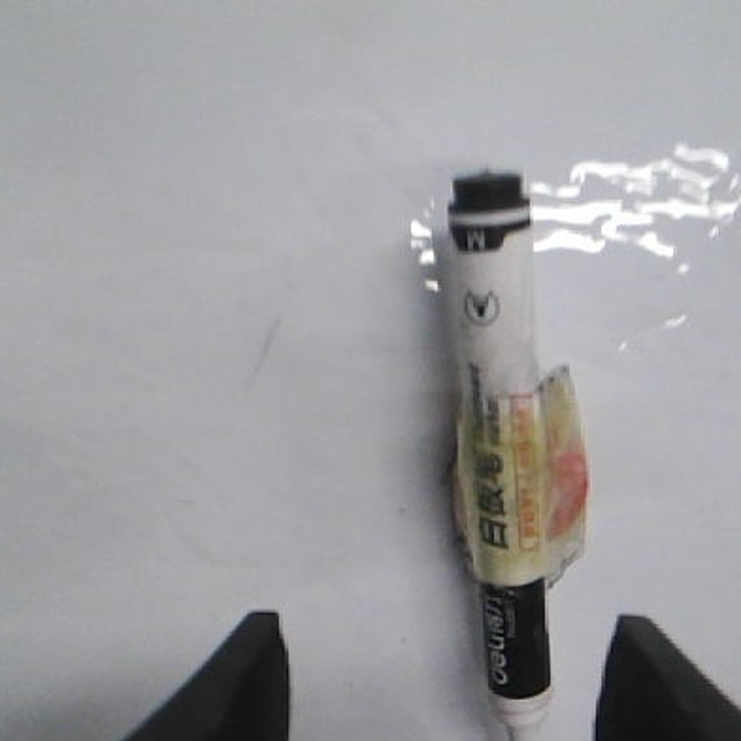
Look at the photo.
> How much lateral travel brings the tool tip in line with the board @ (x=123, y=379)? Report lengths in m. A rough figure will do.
Just about 0.07m to the left.
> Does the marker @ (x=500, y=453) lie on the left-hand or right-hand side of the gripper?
Easy: right.
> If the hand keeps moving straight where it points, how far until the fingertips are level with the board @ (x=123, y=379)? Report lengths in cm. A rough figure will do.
About 9cm along the axis.
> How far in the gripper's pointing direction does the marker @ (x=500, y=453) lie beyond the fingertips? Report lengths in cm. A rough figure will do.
Still 7cm.
